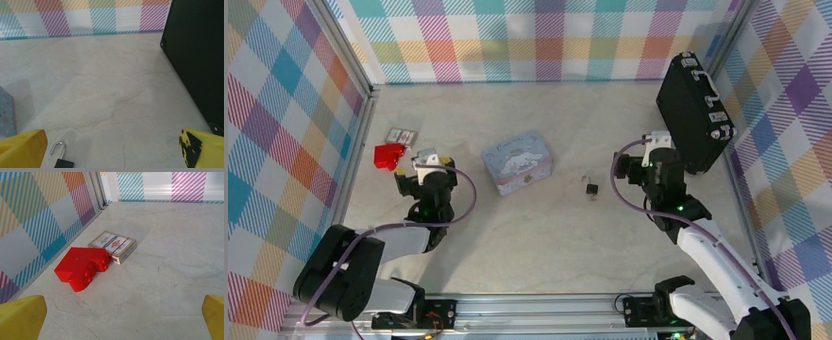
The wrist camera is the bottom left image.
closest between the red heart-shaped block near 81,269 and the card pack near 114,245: the red heart-shaped block
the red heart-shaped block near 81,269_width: 3.5 in
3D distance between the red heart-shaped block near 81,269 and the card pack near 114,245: 3.3 in
